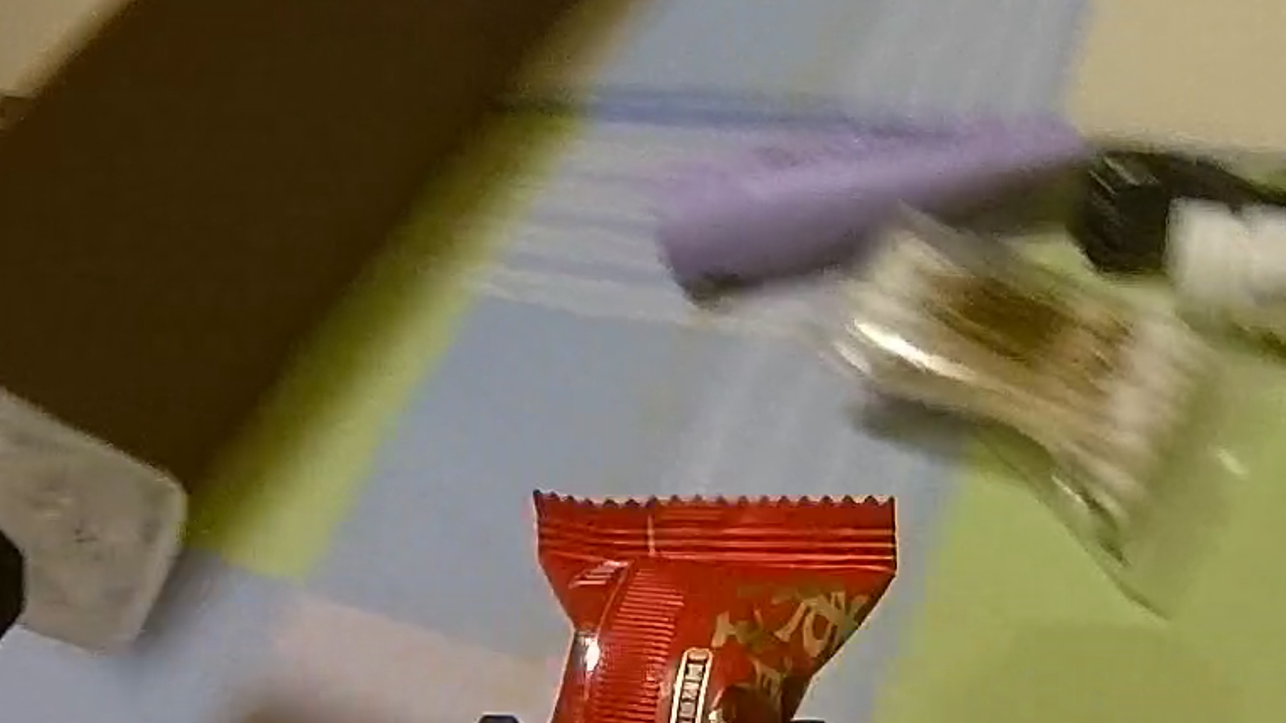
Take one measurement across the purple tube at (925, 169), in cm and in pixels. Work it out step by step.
Actual size ≈ 10.7 cm
Edges: (663, 247), (1072, 127)
Size in pixels = √((1072 − 663)² + (247 − 127)²) = 426 px
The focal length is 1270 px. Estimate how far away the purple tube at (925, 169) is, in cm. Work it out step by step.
Distance = focal length × actual size / size in pixels = 1270 × 10.7 / 426 = 31.9 cm
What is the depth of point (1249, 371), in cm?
26.4
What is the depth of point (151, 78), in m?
0.286
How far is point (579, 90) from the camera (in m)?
0.394
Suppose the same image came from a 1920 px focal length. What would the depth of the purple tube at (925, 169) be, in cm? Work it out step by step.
Distance = focal length × actual size / size in pixels = 1920 × 10.7 / 426 = 48.2 cm
